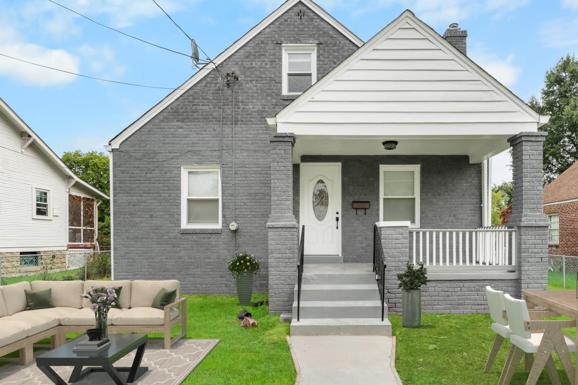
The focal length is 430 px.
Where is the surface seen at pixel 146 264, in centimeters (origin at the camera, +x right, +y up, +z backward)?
(-345, -174, -1069)

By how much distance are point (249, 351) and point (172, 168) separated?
6002 mm

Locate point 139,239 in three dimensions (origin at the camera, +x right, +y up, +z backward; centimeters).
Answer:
(-364, -114, -1070)

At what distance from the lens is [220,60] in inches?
426

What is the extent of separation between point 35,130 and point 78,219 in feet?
17.4

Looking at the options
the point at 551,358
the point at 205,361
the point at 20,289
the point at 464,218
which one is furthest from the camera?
the point at 464,218

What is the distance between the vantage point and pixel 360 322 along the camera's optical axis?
6.88 metres

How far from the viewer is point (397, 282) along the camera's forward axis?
26.0 ft

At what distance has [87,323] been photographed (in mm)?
6289

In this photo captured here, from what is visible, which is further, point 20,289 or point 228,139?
point 228,139

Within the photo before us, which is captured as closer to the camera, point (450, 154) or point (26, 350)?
point (26, 350)

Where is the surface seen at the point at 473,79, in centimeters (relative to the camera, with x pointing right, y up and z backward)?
(351, 215, -799)

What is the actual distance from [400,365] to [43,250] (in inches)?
657

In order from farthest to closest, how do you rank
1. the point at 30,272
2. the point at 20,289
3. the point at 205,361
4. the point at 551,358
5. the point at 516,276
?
the point at 30,272
the point at 516,276
the point at 20,289
the point at 205,361
the point at 551,358

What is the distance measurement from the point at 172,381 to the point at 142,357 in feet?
2.71

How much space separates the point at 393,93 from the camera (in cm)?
810

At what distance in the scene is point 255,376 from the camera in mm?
4915

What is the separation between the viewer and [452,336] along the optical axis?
652 cm

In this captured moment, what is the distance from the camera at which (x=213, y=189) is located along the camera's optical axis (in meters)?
10.8

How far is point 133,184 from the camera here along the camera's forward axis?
10.8 metres

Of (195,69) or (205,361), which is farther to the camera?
(195,69)

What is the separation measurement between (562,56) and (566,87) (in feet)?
6.73

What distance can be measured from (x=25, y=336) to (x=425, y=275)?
5.98m
